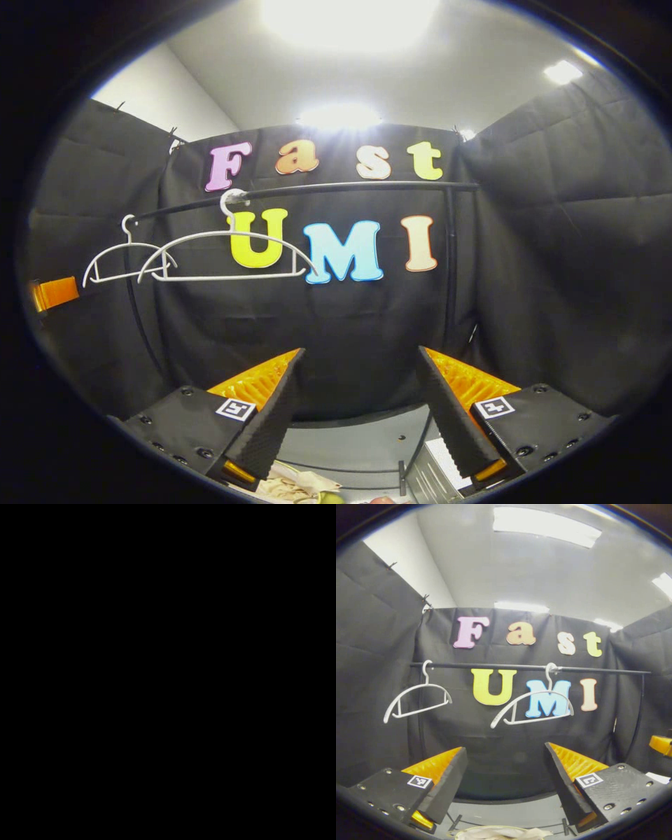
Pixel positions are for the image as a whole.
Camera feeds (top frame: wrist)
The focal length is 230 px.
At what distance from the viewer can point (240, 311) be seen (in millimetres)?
974

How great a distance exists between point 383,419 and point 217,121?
11.832 ft

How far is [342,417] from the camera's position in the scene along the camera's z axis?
0.94 metres

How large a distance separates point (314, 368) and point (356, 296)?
0.47 meters

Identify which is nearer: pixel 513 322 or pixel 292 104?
pixel 513 322

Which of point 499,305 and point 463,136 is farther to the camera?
point 463,136

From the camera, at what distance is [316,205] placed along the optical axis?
1.02 m

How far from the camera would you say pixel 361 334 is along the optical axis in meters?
0.97

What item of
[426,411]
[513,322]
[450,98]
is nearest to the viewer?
[513,322]

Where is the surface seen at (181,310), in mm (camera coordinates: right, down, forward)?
(-844, 341, 953)

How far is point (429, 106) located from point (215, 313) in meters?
3.16

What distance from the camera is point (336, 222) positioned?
3.299 ft

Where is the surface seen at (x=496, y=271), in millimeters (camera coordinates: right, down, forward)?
(705, 97, 797)

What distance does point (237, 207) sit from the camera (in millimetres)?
1009

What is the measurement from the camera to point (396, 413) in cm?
95.7

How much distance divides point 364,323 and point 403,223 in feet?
1.83

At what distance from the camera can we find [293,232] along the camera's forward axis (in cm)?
100.6
